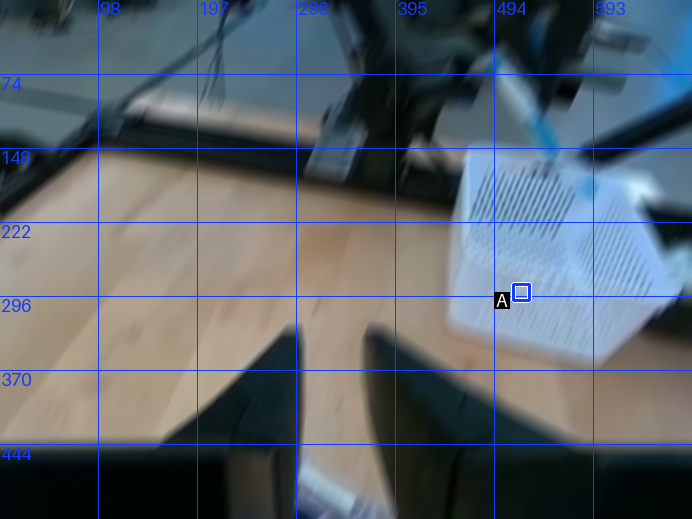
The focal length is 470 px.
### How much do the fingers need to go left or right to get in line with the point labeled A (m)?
The lateral offset of the point labeled A from the gripper fingertips is 0.160 meters to the right.

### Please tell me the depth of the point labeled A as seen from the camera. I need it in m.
Measured from the camera, the point labeled A is 0.338 meters away.

